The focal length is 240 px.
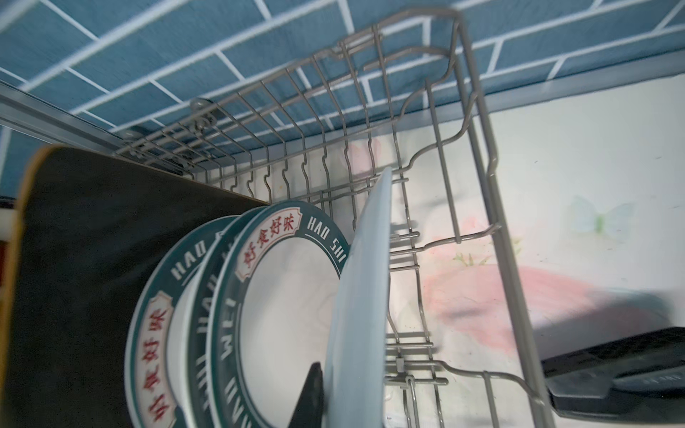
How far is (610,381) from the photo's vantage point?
0.550 feet

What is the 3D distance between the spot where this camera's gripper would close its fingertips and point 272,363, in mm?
75

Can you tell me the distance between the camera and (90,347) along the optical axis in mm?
134

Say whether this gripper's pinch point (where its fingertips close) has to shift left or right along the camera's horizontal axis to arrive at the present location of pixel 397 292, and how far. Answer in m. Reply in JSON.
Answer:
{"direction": "right", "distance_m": 0.064}

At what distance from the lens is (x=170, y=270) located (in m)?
0.149

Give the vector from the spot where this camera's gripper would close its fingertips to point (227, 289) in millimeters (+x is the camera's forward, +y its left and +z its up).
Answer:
(26, 54, 22)

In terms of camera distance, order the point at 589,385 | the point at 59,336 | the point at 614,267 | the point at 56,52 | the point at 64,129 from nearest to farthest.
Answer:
the point at 59,336 < the point at 589,385 < the point at 614,267 < the point at 56,52 < the point at 64,129

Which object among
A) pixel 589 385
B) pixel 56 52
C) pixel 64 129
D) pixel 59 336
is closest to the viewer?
pixel 59 336

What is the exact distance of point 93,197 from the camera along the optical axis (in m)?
0.144

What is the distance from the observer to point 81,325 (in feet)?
0.435

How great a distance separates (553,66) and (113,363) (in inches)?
16.41

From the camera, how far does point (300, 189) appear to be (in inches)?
12.01

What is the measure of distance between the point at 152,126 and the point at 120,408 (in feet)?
1.055

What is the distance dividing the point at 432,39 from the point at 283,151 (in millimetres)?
201

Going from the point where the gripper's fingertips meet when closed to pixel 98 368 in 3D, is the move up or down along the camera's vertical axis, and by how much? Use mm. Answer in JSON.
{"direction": "down", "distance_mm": 24}

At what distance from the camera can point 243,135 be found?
1.060 feet

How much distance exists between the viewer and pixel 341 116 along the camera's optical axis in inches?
11.38

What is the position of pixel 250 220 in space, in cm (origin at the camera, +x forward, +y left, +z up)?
(13.8, 4.9, 0.4)

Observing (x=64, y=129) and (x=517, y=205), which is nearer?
(x=517, y=205)

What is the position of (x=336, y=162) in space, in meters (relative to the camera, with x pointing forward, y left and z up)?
(0.295, -0.002, 0.076)

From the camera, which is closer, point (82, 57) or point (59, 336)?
point (59, 336)

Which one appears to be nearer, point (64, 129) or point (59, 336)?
point (59, 336)

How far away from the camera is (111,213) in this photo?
0.492ft

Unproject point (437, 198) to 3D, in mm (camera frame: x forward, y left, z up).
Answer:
(246, -105, 29)

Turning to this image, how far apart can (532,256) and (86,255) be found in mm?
328

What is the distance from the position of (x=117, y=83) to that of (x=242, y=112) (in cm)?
12.8

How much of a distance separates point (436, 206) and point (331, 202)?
4.56 inches
